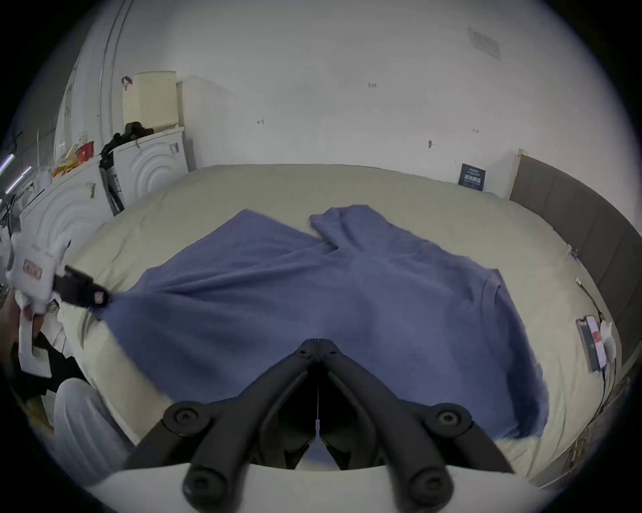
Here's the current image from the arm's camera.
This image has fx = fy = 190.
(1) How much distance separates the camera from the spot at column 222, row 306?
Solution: The depth is 21 centimetres.
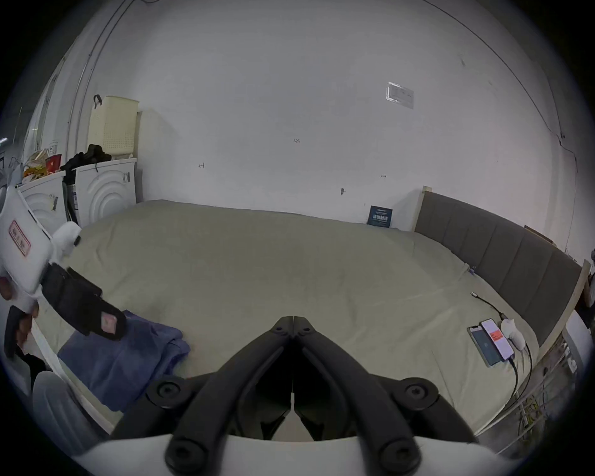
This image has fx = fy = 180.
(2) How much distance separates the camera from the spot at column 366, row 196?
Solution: The depth is 113 centimetres.
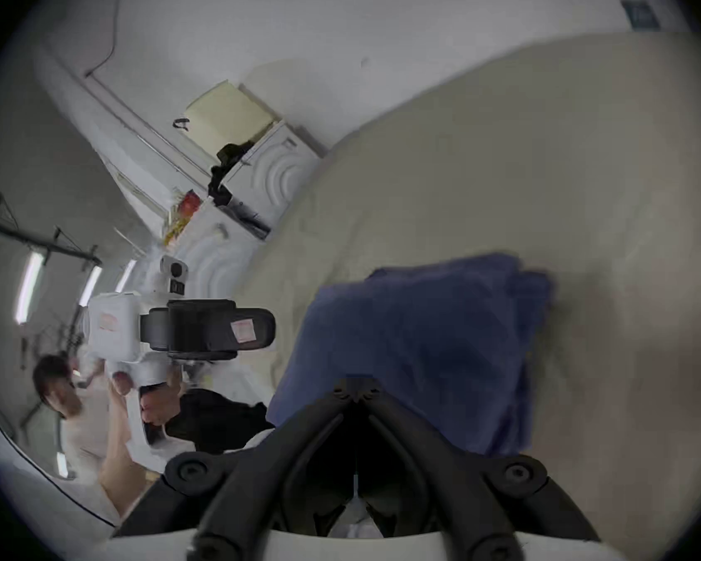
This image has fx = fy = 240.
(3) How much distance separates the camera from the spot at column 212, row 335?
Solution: The depth is 18 centimetres.
